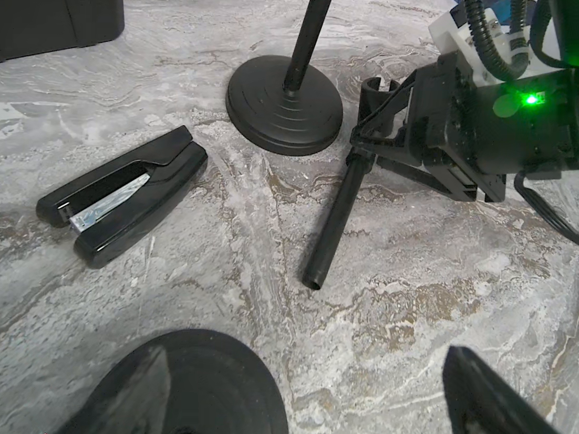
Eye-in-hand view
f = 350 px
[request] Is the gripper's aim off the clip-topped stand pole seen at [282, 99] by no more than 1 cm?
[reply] No
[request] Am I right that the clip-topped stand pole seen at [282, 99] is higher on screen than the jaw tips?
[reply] Yes
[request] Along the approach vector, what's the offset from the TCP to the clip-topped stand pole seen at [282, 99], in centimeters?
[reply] 25.8 cm
